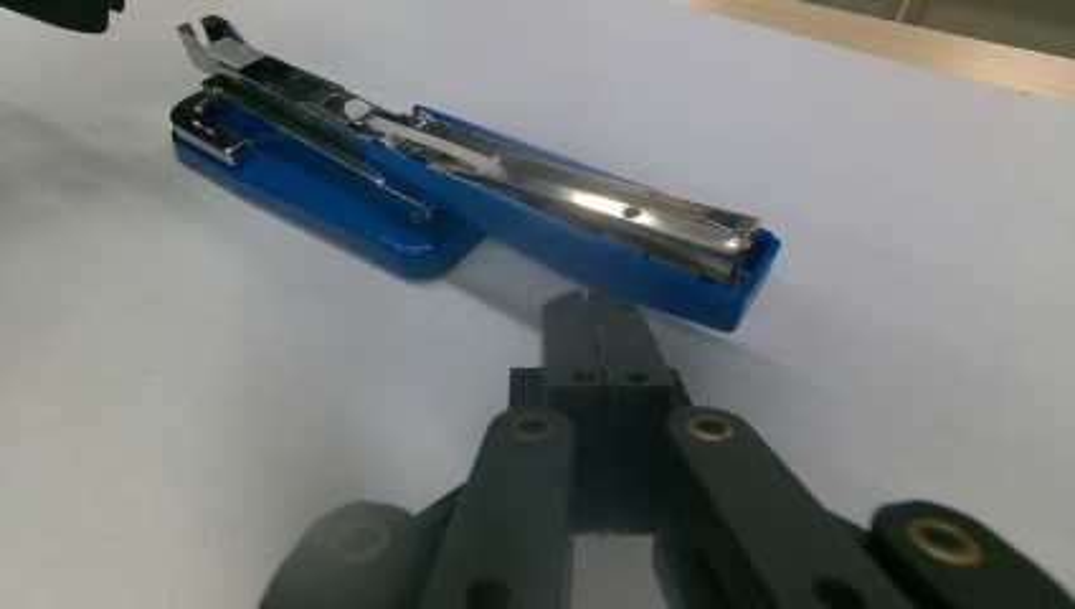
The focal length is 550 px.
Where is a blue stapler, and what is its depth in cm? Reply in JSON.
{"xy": [404, 183], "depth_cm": 15.8}
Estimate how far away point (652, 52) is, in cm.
25.7
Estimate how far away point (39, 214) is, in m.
0.189
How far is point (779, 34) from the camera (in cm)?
26.8
